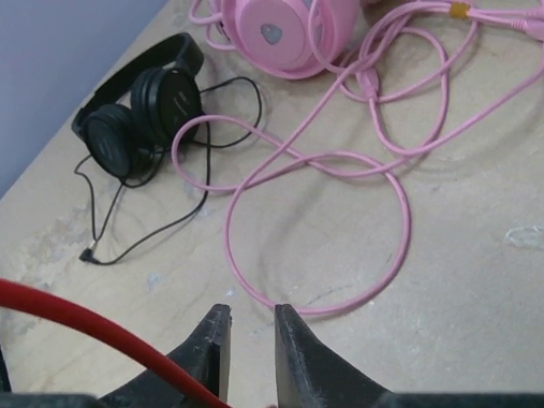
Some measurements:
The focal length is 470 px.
From the camera's view, would pushing the pink headphones located at (265, 26) on its right side make it slide toward the black headphones located at (122, 133)?
[a] yes [b] no
Answer: [a]
From the camera's angle, does the pink headphones located at (265, 26) head right if it's pushed away from the black headphones located at (122, 133)?
[a] yes [b] no
Answer: [a]
